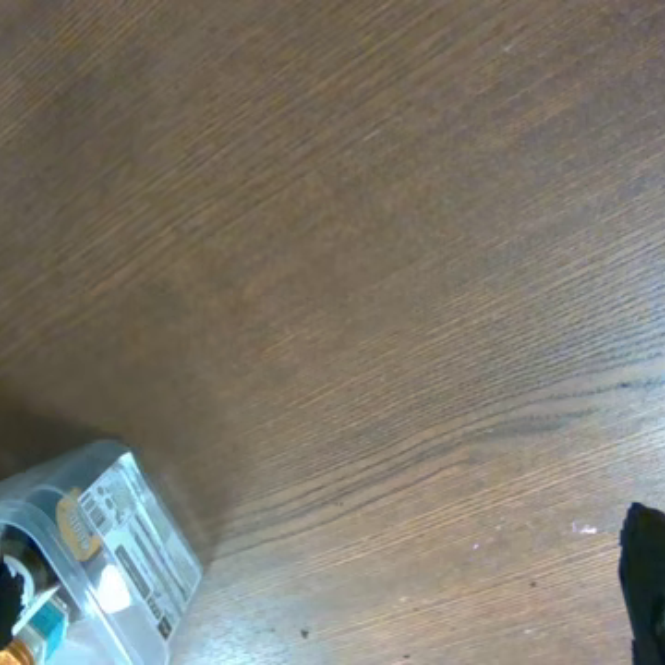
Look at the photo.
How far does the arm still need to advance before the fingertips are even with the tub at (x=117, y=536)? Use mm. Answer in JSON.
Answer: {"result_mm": 162}
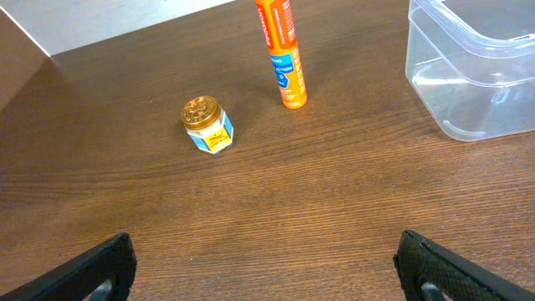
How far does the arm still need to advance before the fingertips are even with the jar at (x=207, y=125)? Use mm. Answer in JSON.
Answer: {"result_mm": 176}
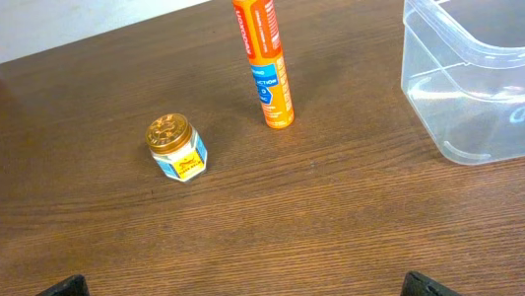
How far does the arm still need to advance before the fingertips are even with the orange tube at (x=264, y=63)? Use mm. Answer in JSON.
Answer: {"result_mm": 196}
